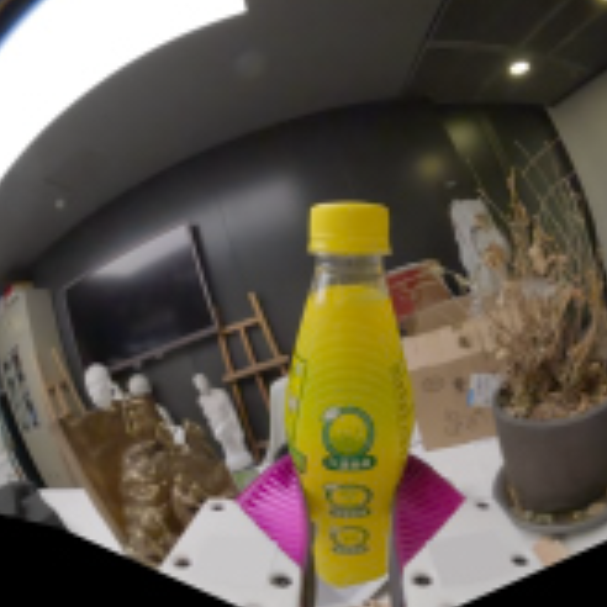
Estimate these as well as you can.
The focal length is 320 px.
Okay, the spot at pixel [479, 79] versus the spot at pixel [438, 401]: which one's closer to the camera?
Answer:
Should be the spot at pixel [438, 401].
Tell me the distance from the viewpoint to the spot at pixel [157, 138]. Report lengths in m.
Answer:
Depth: 1.99 meters.
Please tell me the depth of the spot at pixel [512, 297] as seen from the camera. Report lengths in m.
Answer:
About 0.37 meters.
